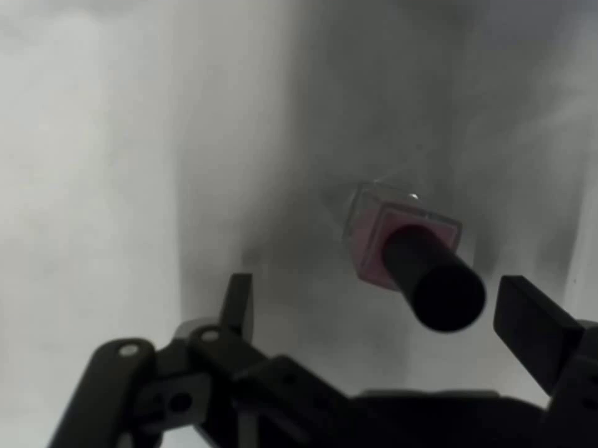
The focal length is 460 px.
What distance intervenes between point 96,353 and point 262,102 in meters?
0.105

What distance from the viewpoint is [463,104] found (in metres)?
0.171

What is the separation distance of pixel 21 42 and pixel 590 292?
241 mm

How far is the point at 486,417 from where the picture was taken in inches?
3.55

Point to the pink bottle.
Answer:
(412,254)

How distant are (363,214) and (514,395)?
113 mm

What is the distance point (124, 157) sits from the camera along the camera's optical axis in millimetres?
176

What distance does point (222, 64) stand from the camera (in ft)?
0.550

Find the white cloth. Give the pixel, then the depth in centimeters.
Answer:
(76, 186), 17.9 centimeters

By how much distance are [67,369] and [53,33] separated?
0.137 meters

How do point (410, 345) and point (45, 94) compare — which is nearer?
point (45, 94)

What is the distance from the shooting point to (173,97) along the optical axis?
0.560 feet

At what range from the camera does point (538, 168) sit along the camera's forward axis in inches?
6.95

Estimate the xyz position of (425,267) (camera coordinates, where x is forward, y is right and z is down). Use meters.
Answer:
(0.108, 0.030, 0.010)

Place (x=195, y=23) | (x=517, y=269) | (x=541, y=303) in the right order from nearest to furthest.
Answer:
(x=541, y=303) < (x=195, y=23) < (x=517, y=269)

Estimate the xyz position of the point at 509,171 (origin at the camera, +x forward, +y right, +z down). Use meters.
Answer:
(0.177, 0.080, -0.020)

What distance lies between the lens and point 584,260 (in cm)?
18.5

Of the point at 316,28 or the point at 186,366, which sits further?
the point at 316,28

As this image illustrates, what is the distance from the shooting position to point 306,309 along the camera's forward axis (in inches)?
7.47
